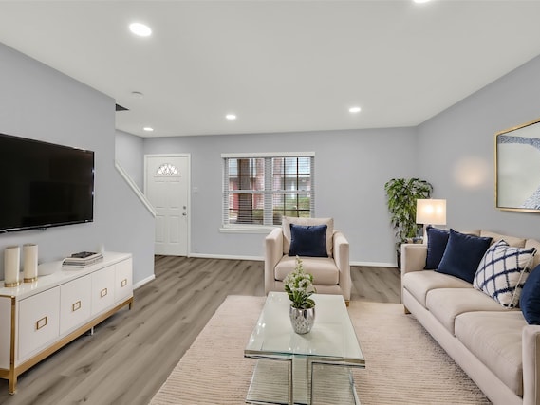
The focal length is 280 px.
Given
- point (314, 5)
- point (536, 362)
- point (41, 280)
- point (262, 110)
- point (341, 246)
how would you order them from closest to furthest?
point (536, 362), point (314, 5), point (41, 280), point (341, 246), point (262, 110)

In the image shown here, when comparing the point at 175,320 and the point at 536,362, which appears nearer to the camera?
the point at 536,362

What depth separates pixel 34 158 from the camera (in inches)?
90.1

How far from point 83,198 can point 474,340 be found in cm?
343

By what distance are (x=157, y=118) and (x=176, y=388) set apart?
12.1 ft

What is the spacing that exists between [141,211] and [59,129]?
1484 mm

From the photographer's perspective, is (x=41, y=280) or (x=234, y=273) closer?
(x=41, y=280)

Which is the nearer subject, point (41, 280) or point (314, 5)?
point (314, 5)

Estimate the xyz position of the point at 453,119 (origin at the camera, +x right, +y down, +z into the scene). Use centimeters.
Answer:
(238, -108, 380)

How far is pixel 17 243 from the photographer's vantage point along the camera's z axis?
223 cm

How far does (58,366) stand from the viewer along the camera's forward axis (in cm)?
204

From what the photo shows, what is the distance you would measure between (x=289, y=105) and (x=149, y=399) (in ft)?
11.0

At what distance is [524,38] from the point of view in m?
2.20

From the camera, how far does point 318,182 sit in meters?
5.18

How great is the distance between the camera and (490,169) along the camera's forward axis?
3116mm

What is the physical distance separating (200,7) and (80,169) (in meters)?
2.02

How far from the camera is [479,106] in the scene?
325 centimetres

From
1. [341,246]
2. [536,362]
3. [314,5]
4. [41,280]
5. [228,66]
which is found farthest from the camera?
[341,246]

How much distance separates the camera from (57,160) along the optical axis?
252 cm

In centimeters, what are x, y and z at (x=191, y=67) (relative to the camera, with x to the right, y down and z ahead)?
(-73, -125, 259)

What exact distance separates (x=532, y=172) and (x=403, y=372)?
2.01 m

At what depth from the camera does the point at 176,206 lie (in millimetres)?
5649

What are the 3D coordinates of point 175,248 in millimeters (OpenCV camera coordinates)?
(-1925, 920, 5652)
